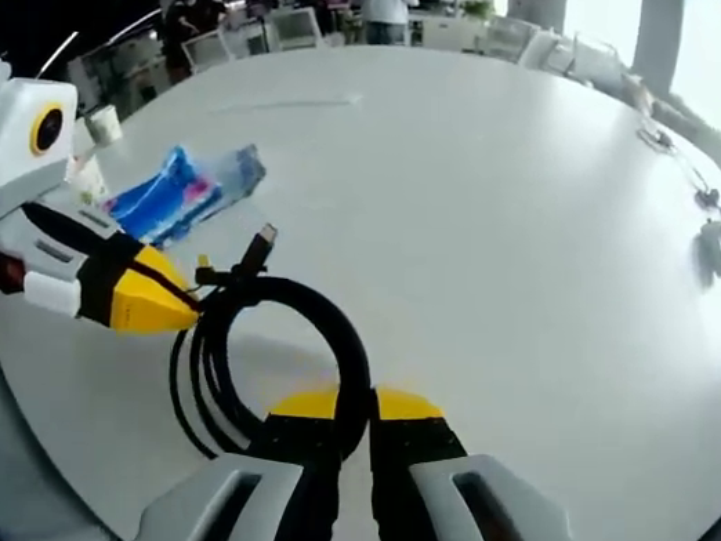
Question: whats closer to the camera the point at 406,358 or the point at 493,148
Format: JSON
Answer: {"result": "point at 406,358"}

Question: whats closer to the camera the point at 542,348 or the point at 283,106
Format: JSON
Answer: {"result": "point at 542,348"}

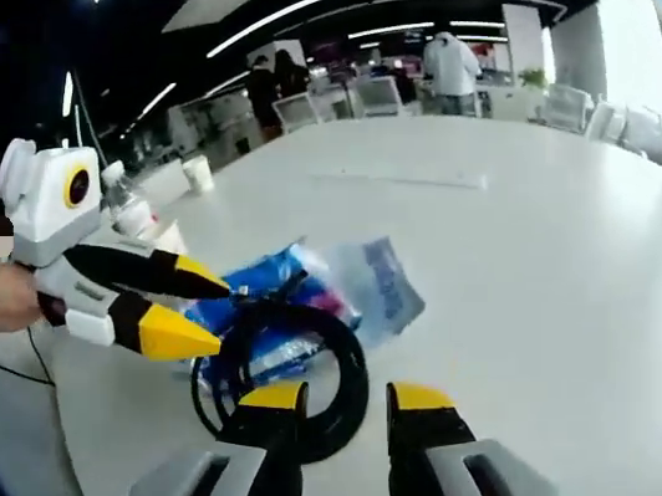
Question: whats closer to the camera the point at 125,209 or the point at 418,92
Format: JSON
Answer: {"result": "point at 125,209"}

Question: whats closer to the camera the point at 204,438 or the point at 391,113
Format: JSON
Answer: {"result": "point at 204,438"}

